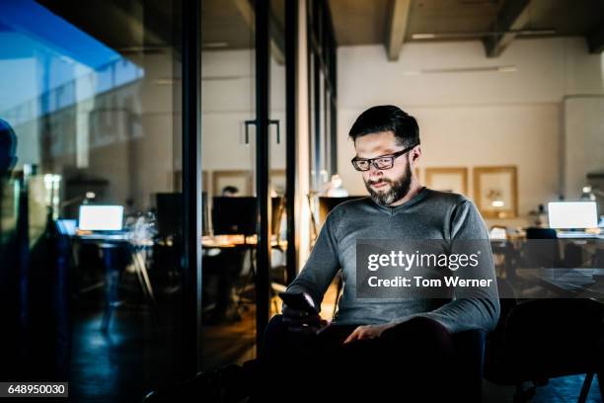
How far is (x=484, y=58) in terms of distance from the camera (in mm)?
11117

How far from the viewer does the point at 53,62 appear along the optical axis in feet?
31.9

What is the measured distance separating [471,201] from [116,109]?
1156cm

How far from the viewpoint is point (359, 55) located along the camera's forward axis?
1146 centimetres

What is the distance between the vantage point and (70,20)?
888cm

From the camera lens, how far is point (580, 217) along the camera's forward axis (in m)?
6.59

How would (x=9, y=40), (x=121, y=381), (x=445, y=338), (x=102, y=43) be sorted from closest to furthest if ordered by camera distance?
(x=445, y=338)
(x=121, y=381)
(x=9, y=40)
(x=102, y=43)

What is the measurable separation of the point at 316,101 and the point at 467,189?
4.97 metres

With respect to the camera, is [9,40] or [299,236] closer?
[9,40]

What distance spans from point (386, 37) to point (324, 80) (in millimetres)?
2572

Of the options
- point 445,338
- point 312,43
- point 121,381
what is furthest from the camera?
point 312,43

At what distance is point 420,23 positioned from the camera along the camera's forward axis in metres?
10.1

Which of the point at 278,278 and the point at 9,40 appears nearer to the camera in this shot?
the point at 9,40

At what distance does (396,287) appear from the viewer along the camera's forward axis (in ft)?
6.50

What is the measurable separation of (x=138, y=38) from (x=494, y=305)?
35.0 feet

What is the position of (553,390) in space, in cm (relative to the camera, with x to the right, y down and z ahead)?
(149, 112, 321)

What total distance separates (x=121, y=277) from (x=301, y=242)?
3.38 meters

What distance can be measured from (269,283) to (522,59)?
9050 mm

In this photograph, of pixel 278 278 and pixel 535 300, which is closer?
pixel 535 300

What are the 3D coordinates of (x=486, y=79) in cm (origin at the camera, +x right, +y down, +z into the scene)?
(380, -252, 1114)

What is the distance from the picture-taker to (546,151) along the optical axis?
11125 mm

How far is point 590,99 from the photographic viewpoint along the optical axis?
420 inches

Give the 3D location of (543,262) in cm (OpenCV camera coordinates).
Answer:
(309, 78, 690)
